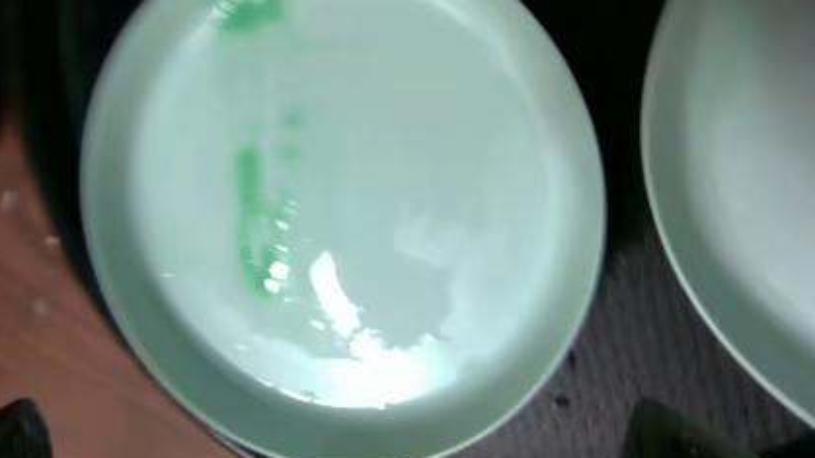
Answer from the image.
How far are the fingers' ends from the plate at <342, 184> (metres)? About 0.142m.
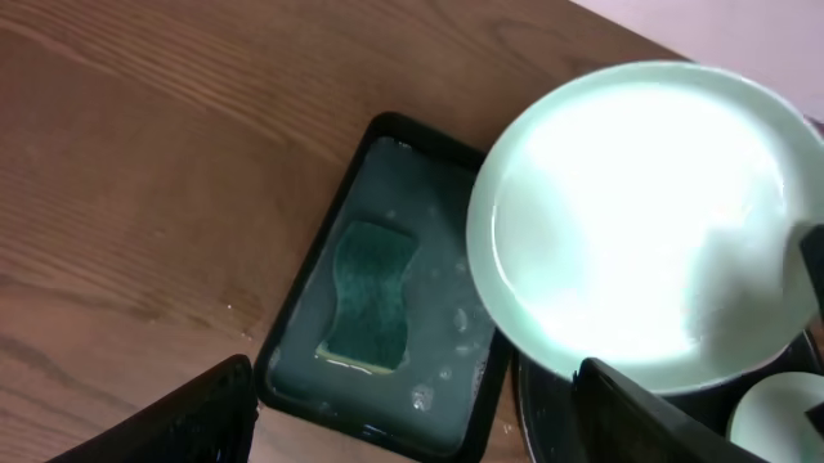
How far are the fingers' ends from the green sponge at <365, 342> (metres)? About 0.253m.
